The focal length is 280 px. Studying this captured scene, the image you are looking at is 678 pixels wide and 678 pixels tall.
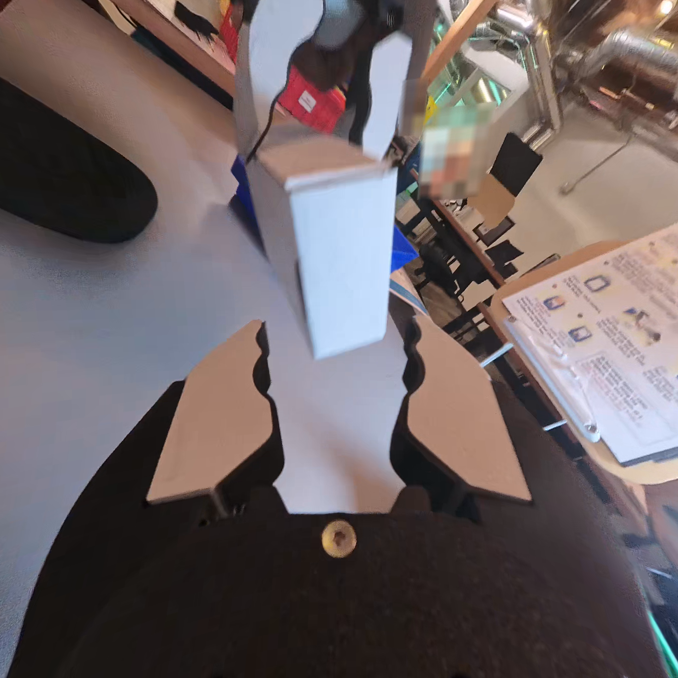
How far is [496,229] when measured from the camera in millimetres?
2880

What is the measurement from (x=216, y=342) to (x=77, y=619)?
224 mm

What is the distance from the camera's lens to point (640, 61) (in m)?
2.543

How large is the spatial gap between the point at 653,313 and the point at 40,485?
0.677 meters

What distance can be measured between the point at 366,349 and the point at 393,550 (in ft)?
1.252

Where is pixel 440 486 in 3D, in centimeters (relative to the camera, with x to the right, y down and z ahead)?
(2.3, 3.4, 6.6)

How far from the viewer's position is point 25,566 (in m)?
0.122

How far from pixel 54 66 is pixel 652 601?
2.818m

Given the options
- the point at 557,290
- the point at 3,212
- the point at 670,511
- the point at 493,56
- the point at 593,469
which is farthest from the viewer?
the point at 493,56

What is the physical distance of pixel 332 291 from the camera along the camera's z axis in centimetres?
15.7

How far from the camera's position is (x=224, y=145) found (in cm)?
49.5

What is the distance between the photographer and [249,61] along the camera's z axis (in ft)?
0.456

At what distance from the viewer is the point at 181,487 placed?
6.1 centimetres

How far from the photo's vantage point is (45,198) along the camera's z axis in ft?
0.666

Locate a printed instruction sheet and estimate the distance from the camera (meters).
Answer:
(609,341), 0.427 meters

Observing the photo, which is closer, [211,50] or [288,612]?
[288,612]

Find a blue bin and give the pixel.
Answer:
(403, 249)

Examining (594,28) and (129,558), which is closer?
(129,558)

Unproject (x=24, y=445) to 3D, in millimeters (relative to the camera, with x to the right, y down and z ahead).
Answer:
(-156, 53, 141)
